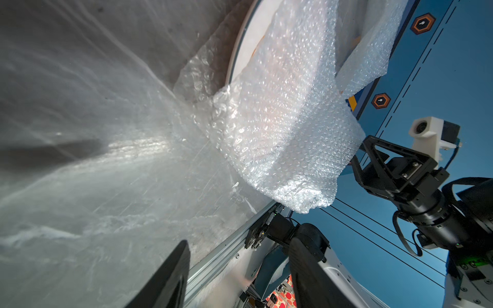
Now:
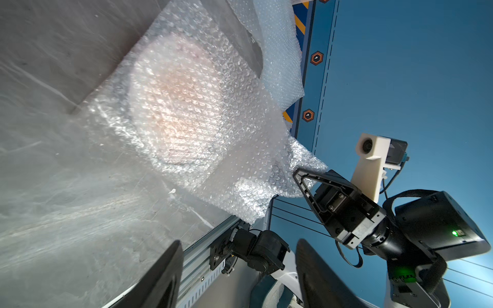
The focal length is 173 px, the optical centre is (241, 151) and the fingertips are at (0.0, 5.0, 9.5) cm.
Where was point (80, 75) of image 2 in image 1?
[175, 35]
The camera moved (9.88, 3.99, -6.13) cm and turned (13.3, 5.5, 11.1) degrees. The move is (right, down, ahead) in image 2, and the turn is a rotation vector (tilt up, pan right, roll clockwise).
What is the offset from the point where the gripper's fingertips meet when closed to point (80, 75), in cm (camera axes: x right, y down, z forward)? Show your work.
Match in image 1: (175, 35)
Lens distortion: small
With the camera's turn undone = (175, 35) rotated by (-13.3, -5.5, -11.1) degrees = (147, 97)
Parallax in x = 147 - 80 = 67 px
Pixels from centre = 147 - 241 = -94 px
Depth = (focal length × move right - pixels from centre × move ahead) / parallax = (173 × 9.88 - (-94) × (-6.13)) / 67 = (1709.24 - 576.22) / 67 = 1133.02 / 67 = 16.9 cm
Right of the camera ≈ -15.7 cm
Down from the camera ≈ -7.0 cm
Offset = (right, down, depth) - fingertips = (-15.7, -7.0, 16.9) - (0.0, 5.0, 9.5) = (-15.7, -12.0, 7.4) cm
If I closed now, would that point be between the fingertips? no
